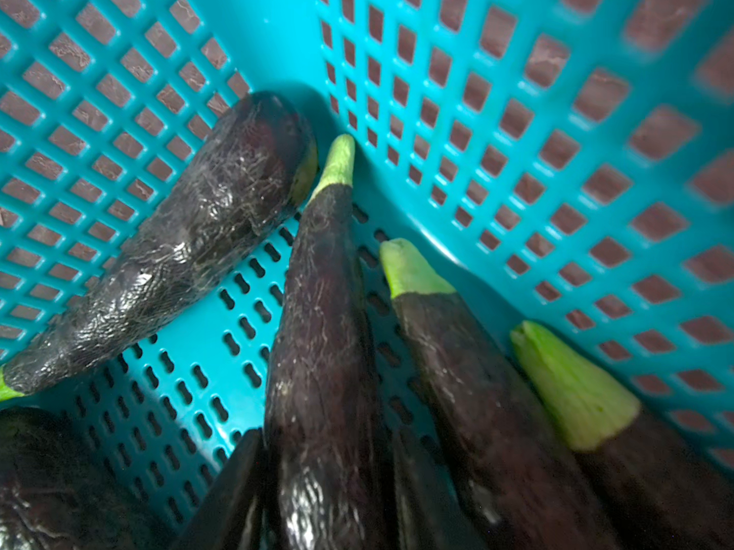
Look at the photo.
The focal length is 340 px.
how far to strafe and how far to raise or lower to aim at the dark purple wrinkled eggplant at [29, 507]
97 mm left and 29 mm down
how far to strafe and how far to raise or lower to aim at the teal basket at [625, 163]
53 mm right and 74 mm up
